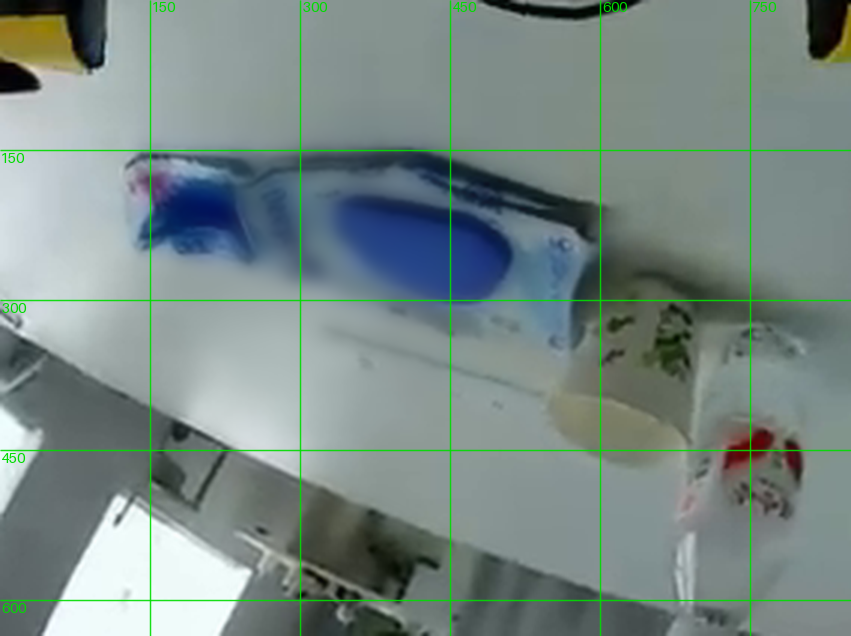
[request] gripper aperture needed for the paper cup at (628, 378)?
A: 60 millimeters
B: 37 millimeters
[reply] A
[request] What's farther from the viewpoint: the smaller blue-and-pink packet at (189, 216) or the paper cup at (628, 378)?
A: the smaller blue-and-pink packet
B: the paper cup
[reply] A
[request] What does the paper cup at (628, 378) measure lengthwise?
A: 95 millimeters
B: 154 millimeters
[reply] A
